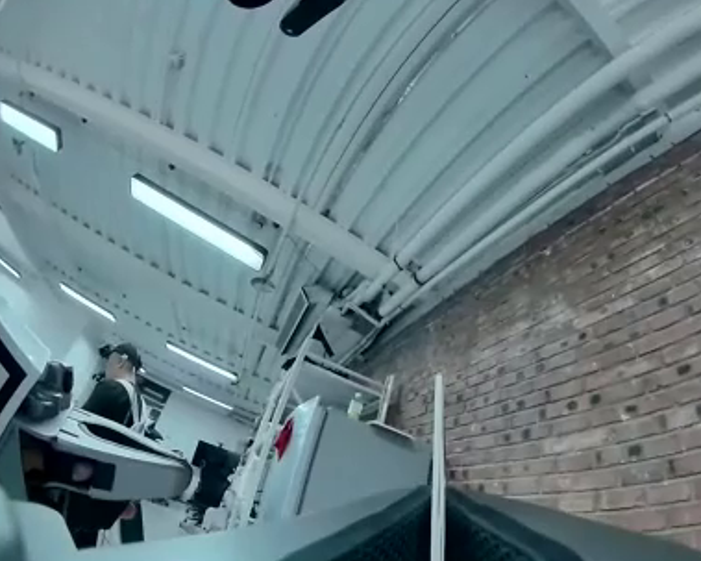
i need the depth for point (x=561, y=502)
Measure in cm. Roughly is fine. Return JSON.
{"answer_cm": 45}
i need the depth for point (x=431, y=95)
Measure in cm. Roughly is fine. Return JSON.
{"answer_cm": 142}
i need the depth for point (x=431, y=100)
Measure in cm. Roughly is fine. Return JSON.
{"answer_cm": 144}
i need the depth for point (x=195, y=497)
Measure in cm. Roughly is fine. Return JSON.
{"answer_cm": 452}
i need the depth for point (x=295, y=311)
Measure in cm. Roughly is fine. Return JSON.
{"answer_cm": 277}
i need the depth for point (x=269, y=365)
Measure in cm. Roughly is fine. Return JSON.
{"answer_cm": 459}
